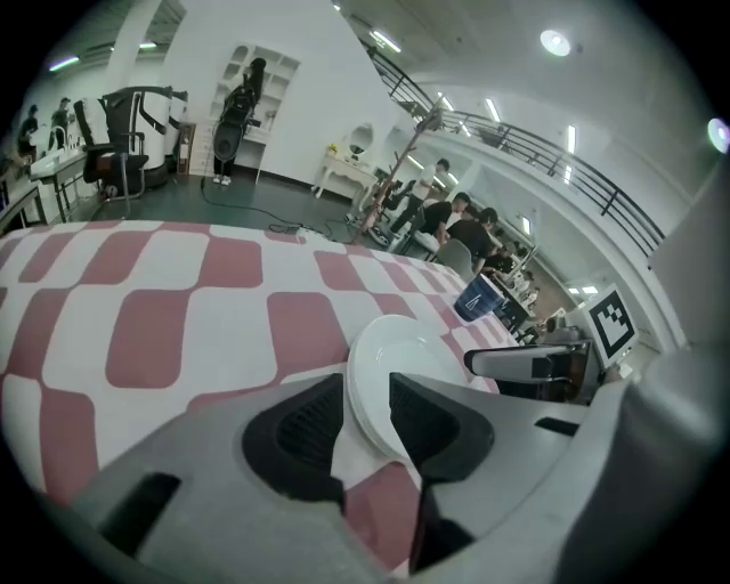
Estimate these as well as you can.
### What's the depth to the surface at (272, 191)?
2.13 meters.

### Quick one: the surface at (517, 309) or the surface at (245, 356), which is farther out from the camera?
The surface at (517, 309).

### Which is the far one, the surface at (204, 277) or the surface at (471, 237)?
The surface at (471, 237).

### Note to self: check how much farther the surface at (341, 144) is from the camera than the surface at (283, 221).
0.84 meters.

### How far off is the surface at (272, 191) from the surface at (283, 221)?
0.95 meters.

